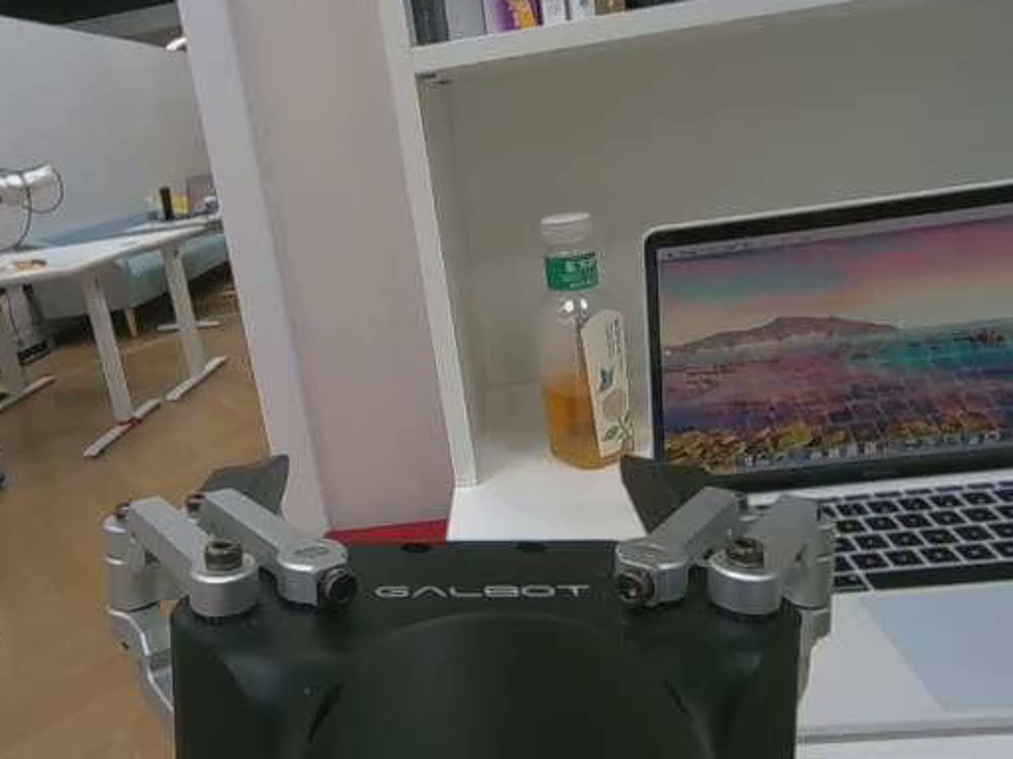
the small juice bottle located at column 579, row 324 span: 19.8 cm
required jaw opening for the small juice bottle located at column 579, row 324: 6.5 cm
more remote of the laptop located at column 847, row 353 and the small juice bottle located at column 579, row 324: The small juice bottle
